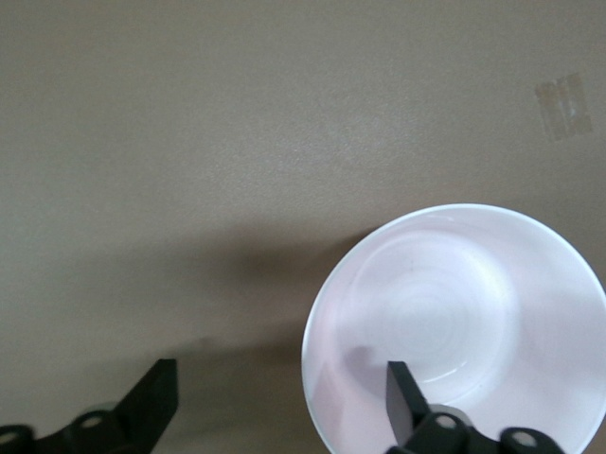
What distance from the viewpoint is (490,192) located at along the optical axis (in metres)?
0.17

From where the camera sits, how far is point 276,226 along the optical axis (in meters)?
0.17

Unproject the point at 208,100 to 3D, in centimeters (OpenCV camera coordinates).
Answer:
(-4.5, -6.0, 16.8)

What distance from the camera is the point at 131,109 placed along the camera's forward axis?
0.17 m

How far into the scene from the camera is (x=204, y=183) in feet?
0.56

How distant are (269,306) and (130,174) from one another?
0.295ft

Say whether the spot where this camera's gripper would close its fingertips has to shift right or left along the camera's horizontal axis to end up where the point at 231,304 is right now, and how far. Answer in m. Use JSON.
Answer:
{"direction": "left", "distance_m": 0.025}

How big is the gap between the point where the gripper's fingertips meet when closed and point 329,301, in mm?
37

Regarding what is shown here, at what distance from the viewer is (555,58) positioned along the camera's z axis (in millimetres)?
169

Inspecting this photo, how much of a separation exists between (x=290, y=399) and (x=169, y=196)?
0.372 feet

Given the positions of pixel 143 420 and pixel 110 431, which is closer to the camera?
pixel 110 431

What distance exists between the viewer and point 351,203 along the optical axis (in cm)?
17.2

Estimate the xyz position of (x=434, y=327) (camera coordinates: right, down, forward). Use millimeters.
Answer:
(61, 46, 174)

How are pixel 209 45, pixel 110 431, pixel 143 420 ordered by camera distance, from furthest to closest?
pixel 209 45, pixel 143 420, pixel 110 431

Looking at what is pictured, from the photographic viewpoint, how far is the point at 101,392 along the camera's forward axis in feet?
0.58

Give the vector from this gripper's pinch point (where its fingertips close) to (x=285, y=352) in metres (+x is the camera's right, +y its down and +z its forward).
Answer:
(0.000, -0.004, 0.013)

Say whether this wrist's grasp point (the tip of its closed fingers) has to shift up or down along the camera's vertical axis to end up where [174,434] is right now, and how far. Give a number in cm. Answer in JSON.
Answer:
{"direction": "down", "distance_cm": 3.8}

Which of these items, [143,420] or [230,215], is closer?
[143,420]

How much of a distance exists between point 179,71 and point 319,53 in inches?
2.55

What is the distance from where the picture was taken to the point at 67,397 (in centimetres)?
17.6

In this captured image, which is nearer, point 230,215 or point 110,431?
point 110,431

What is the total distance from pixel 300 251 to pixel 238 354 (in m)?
0.06

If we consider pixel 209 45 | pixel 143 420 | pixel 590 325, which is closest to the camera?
pixel 143 420

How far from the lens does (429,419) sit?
0.11m

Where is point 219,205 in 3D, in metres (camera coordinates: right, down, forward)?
(-0.040, -0.012, 0.171)

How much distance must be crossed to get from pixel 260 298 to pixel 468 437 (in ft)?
0.34

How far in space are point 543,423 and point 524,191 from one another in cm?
10.3
